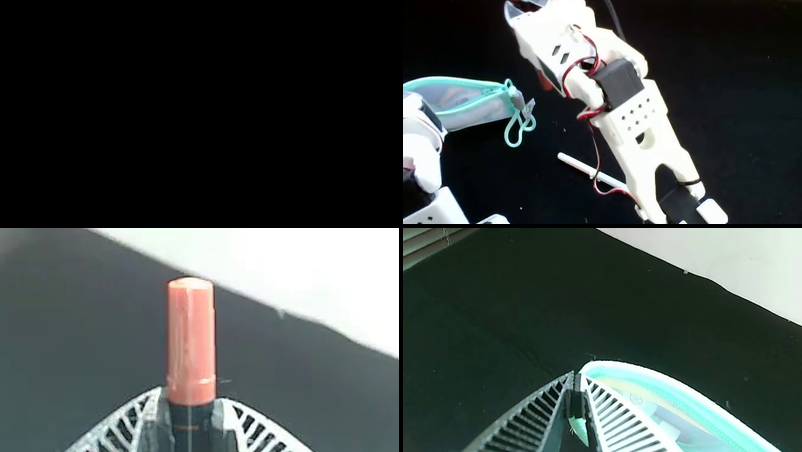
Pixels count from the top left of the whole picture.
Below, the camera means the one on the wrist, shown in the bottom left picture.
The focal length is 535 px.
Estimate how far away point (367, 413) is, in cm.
48.4
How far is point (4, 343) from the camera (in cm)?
61.9
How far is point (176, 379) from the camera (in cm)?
12.8
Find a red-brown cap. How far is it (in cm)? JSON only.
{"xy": [191, 333], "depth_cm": 12.6}
